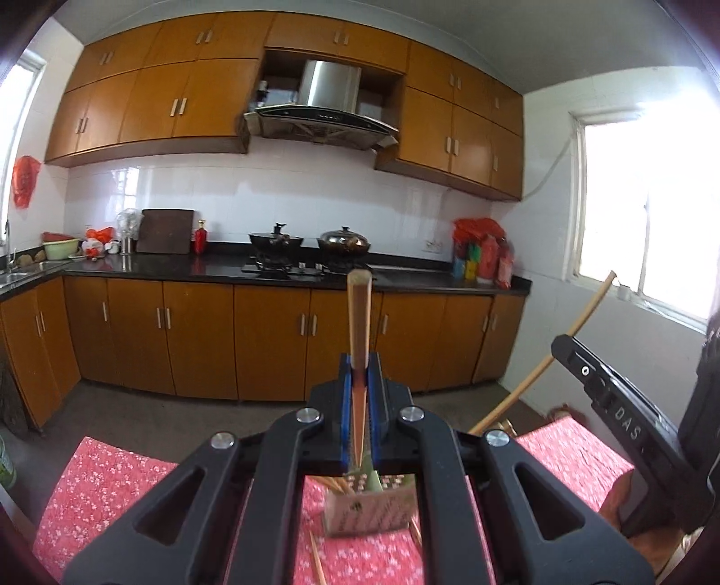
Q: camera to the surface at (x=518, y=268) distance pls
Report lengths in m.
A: 1.946 meters.
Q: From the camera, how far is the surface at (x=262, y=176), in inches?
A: 65.5 inches.
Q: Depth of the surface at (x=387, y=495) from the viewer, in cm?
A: 26.4 centimeters.
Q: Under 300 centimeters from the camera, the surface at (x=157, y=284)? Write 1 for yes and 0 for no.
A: 1
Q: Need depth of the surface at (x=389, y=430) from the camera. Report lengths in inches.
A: 3.0 inches.
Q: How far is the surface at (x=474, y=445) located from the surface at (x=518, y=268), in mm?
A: 2260 millimeters.
